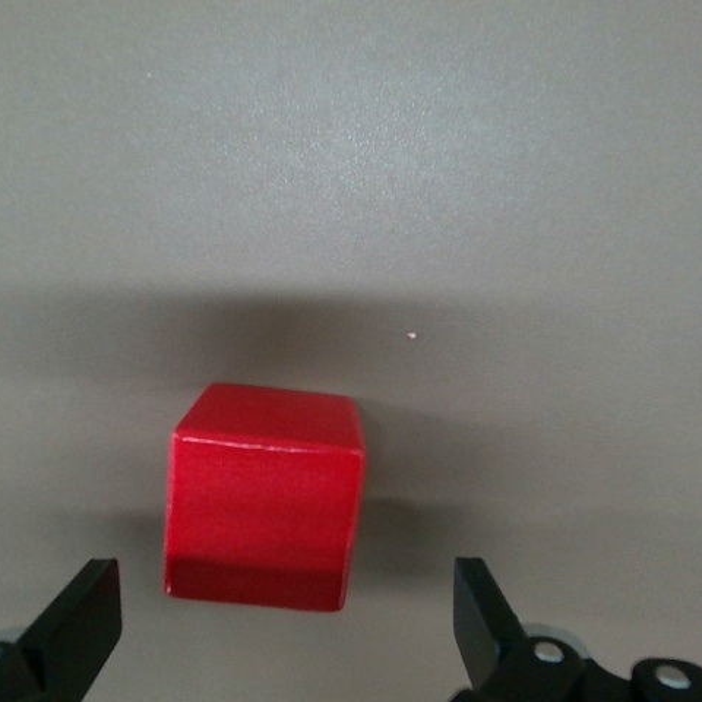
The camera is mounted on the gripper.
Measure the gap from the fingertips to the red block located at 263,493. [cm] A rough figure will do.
about 3 centimetres

